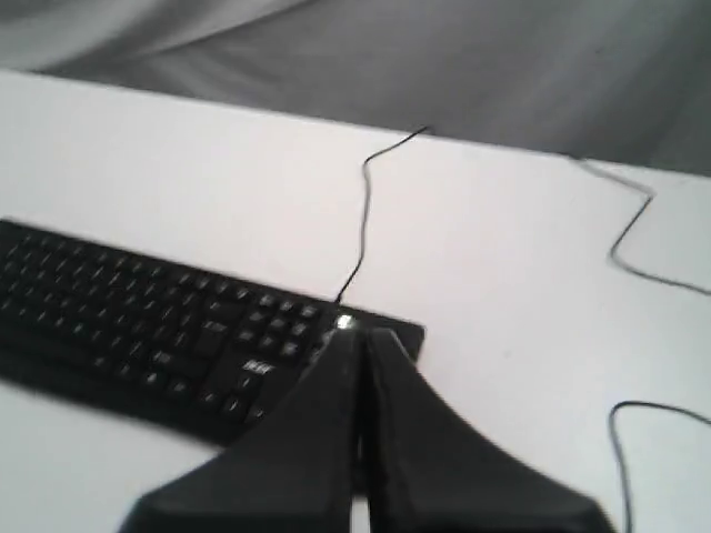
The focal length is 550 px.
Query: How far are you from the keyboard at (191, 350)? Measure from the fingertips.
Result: I'd put it at 34 centimeters.
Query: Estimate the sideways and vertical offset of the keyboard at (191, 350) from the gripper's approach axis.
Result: Move the gripper 13 centimeters left and 15 centimeters down.
